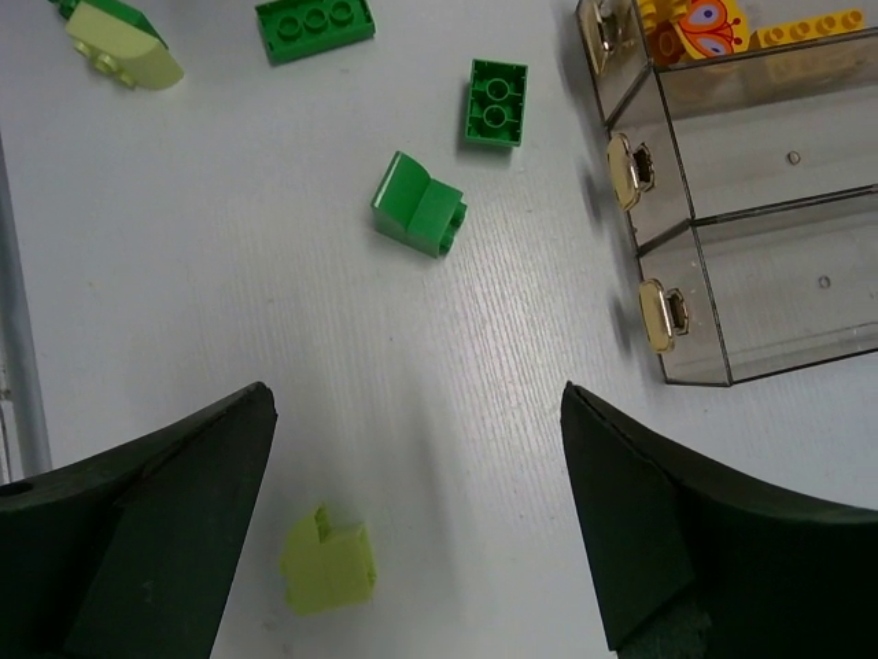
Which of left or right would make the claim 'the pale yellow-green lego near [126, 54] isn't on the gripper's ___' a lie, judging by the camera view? Left.
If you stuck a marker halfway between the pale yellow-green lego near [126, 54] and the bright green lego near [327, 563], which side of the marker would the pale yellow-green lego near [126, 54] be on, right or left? Left.
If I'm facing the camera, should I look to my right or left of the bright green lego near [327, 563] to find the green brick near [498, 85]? Left.
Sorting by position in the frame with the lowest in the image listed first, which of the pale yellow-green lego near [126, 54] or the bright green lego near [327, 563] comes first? The bright green lego.
